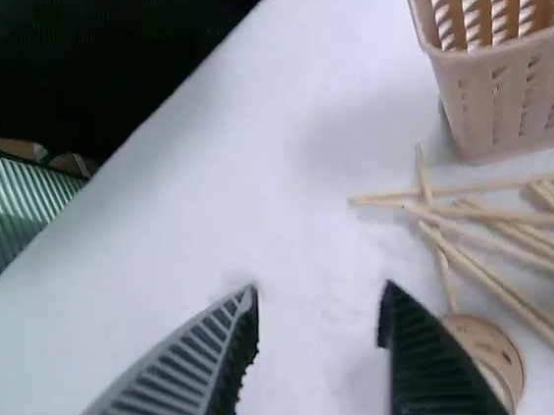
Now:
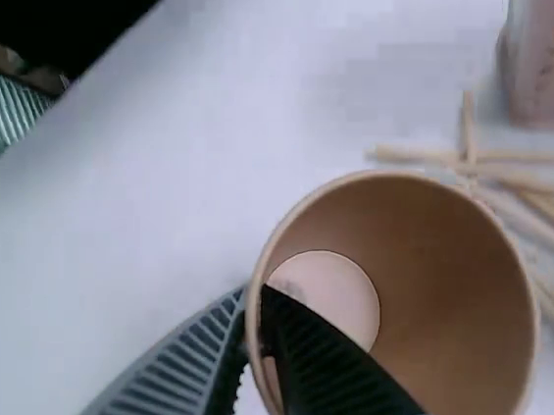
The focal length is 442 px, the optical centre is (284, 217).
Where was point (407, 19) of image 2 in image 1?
[366, 93]
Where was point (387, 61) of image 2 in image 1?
[355, 127]
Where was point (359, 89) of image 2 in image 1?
[336, 151]
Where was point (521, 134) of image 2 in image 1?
[463, 173]
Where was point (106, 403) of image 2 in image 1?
on the gripper
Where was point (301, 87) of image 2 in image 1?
[290, 154]
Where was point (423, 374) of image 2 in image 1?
hidden
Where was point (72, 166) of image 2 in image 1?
[109, 237]
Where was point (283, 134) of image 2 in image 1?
[280, 192]
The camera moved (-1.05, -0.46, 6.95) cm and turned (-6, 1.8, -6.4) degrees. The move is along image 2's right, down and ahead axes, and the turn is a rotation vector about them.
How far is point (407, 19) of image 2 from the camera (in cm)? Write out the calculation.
Match in image 1: (366, 93)
Lens distortion: small
With the camera's turn undone = (366, 93) rotated by (6, -1.8, 6.4) degrees = (371, 52)
Parallax in x = 371 − 407 = -36 px
Pixels from centre = 371 − 284 = 87 px
Depth = (focal length × move right − pixels from centre × move ahead) ÷ parallax = (442 × (-1.05) − 87 × 6.95) ÷ (-36) = (-464.1 − 604.65) ÷ (-36) = -1068.75 ÷ (-36) = 29.7 cm
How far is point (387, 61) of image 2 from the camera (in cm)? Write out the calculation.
Match in image 1: (355, 127)
Lens distortion: small
With the camera's turn undone = (355, 127) rotated by (6, -1.8, 6.4) degrees = (355, 86)
Parallax in x = 355 − 387 = -32 px
Pixels from centre = 355 − 284 = 71 px
Depth = (focal length × move right − pixels from centre × move ahead) ÷ parallax = (442 × (-1.05) − 71 × 6.95) ÷ (-32) = (-464.1 − 493.45) ÷ (-32) = -957.55 ÷ (-32) = 29.9 cm
